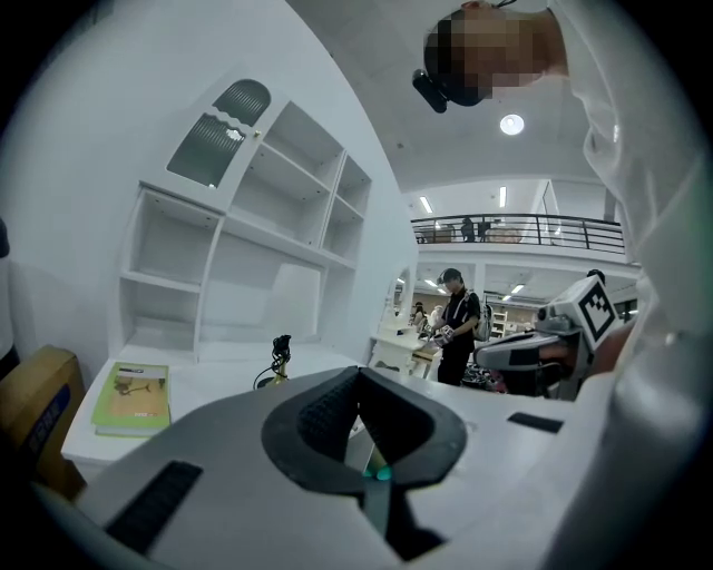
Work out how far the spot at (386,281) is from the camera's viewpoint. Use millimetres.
1819 millimetres.
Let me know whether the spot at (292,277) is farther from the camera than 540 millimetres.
No.
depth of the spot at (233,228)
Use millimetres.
573 millimetres.
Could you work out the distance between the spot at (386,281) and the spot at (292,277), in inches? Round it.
59 inches.
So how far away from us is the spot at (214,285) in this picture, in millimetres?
620 millimetres.
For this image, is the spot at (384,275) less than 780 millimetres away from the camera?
No.
